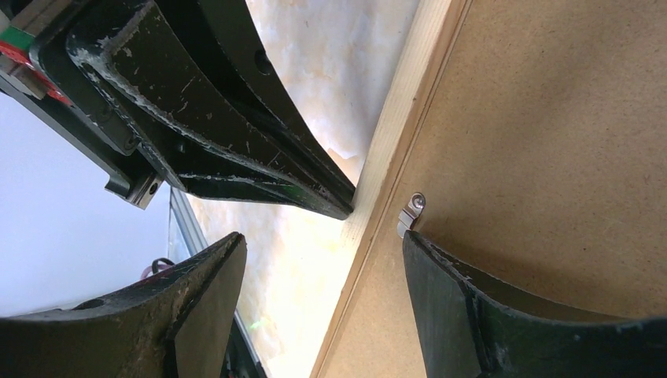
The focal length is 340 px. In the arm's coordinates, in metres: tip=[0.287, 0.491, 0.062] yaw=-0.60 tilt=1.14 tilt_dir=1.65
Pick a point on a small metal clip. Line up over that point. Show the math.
Small metal clip: pixel (410, 212)
Spot straight below the gripper: (369, 231)
Offset right in the image ≈ 0.020 m
Offset up in the image ≈ 0.011 m
Image right, in the arm's axes = (cos(yaw), sin(yaw)) = (cos(-0.60), sin(-0.60)) = (0.825, -0.565)
Image up, in the arm's axes = (-sin(yaw), cos(yaw)) = (0.565, 0.825)
Move = offset right · image right + offset up · image up = 0.020 · (0.825, -0.565) + 0.011 · (0.565, 0.825) = (0.023, -0.002) m
New position = tip + move = (0.287, 0.491) + (0.023, -0.002) = (0.310, 0.489) m
Length of the move = √(0.023² + (-0.002)²) = 0.023 m
Lined up before moving (within 0.02 m)? 0.023 ≥ 0.02, so no
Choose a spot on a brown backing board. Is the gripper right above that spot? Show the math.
Brown backing board: pixel (536, 164)
Spot straight below the gripper: (369, 231)
Offset right in the image ≈ 0.072 m
Offset up in the image ≈ 0.032 m
Image right, in the arm's axes = (cos(yaw), sin(yaw)) = (cos(-0.60), sin(-0.60)) = (0.825, -0.565)
Image up, in the arm's axes = (-sin(yaw), cos(yaw)) = (0.565, 0.825)
Move = offset right · image right + offset up · image up = 0.072 · (0.825, -0.565) + 0.032 · (0.565, 0.825) = (0.077, -0.014) m
New position = tip + move = (0.287, 0.491) + (0.077, -0.014) = (0.364, 0.477) m
Length of the move = √(0.077² + (-0.014)²) = 0.078 m
Lined up (within 0.02 m)? 0.078 ≥ 0.02, so no
